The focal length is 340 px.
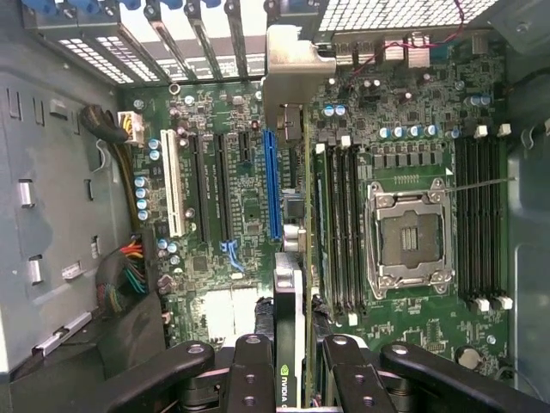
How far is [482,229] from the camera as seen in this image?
301 mm

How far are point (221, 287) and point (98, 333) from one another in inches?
4.70

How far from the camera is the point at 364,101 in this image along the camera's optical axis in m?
0.280

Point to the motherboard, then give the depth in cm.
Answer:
(249,206), 29.5 cm

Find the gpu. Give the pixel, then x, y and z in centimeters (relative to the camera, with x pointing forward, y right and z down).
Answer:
(288, 326), at (13.0, 0.5, 4.5)

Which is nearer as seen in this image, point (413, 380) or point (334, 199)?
point (413, 380)

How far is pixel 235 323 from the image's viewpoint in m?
0.299

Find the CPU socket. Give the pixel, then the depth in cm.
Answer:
(407,232), 29.9 cm

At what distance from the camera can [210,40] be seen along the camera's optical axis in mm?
210

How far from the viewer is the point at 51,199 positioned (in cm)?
19.0

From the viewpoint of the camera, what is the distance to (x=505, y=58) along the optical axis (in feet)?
0.957

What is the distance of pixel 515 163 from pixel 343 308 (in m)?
0.197

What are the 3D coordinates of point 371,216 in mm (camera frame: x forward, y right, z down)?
(297, 86, 5)

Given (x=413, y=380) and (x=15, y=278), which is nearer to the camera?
(x=413, y=380)

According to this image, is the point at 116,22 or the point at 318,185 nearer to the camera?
the point at 116,22

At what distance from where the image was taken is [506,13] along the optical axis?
22.6 cm

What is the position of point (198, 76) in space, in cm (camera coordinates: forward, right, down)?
(27.3, -6.1, -10.9)

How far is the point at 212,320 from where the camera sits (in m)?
0.299

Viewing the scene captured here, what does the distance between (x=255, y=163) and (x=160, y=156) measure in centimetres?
8.1

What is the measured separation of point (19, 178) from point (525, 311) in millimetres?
385
